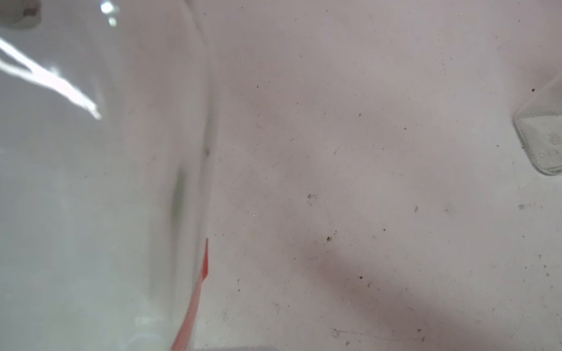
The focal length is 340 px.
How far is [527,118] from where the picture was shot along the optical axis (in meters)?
0.265

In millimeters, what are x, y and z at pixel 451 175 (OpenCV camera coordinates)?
(126, 0, 248)

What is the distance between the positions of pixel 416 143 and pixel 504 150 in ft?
0.221

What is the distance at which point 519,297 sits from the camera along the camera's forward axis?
0.214 metres

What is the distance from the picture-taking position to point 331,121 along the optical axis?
0.265m

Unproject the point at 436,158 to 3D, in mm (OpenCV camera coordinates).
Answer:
(117, -12, 253)

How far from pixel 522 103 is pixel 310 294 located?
227 mm

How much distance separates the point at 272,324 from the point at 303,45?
8.39 inches

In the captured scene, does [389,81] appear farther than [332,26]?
No

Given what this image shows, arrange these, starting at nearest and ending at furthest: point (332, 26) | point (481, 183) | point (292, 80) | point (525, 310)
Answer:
point (525, 310) < point (481, 183) < point (292, 80) < point (332, 26)

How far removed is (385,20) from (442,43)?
54 millimetres

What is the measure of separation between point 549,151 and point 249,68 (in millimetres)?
241

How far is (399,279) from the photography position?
0.217 meters

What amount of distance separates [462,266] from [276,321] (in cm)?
12.7

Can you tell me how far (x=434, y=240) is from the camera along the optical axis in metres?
0.228

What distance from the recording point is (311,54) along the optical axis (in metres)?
0.292

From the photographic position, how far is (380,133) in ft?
0.857

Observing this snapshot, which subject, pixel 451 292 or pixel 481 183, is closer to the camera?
pixel 451 292

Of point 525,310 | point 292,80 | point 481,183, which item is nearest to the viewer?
point 525,310

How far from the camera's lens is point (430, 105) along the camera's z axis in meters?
0.272

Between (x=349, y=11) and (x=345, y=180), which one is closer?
(x=345, y=180)

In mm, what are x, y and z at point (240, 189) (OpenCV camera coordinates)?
(-29, 10, 241)

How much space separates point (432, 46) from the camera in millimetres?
298
